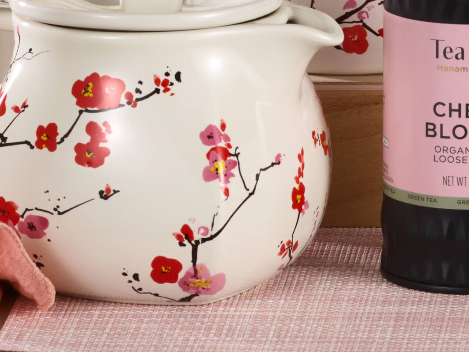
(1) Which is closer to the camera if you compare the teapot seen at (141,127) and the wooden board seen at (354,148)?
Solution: the teapot
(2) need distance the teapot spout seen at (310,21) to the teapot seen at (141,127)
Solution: around 3.6 inches
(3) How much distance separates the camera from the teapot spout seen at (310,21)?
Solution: around 20.0 inches
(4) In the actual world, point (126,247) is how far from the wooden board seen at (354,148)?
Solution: around 5.9 inches
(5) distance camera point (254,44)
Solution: around 19.0 inches
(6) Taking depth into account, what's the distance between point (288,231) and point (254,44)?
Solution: around 3.0 inches
